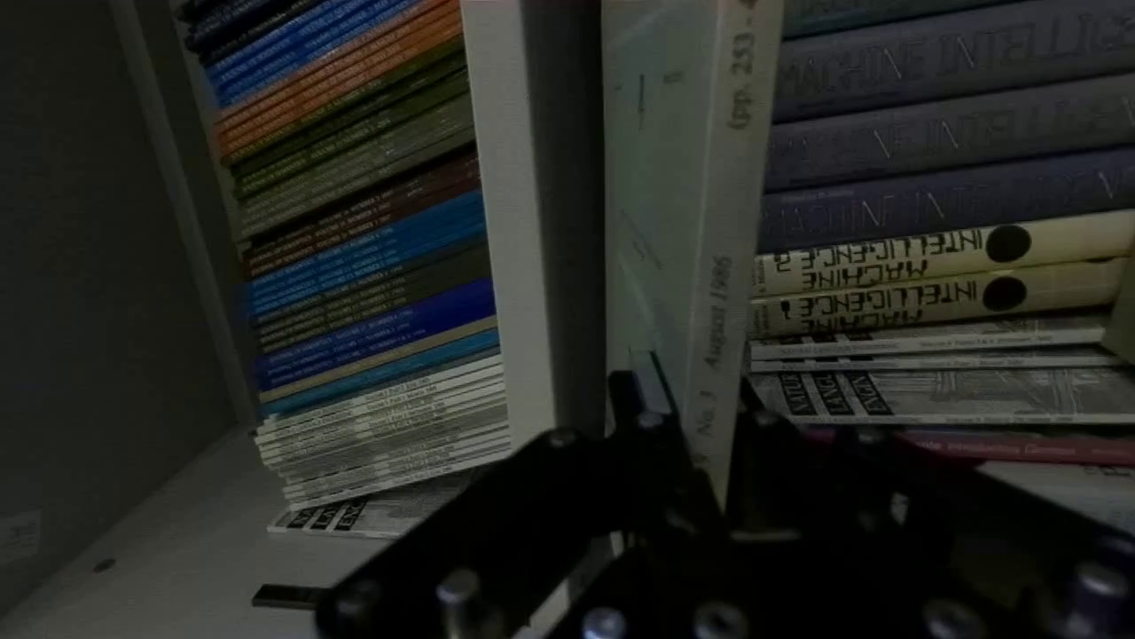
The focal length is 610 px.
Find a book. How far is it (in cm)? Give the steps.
Pixel: (1074, 285)
Edges: (936, 278), (941, 320)
Size in pixels = √((941 − 936)² + (320 − 278)²) = 42 px
Actual size ≈ 2.7 cm
Distance from the camera = focal length × actual size ÷ size in pixels = 610 × 2.7 ÷ 42 = 39.2 cm
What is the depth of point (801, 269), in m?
0.387
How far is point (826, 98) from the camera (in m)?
0.345
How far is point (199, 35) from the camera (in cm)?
39.0
